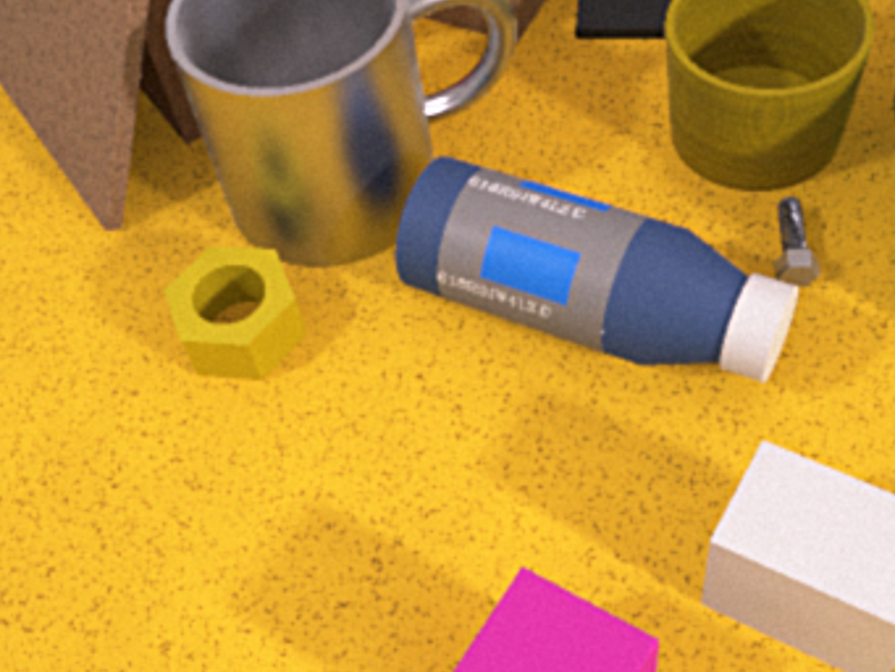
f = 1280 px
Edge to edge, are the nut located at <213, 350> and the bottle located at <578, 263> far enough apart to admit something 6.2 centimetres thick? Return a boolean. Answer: false
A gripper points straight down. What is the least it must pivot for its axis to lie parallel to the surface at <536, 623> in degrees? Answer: 90
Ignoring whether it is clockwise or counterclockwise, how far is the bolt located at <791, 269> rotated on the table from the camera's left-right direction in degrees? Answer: 87
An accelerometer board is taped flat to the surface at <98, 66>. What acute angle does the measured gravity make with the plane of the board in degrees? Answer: 26
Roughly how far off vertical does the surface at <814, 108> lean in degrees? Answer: 4
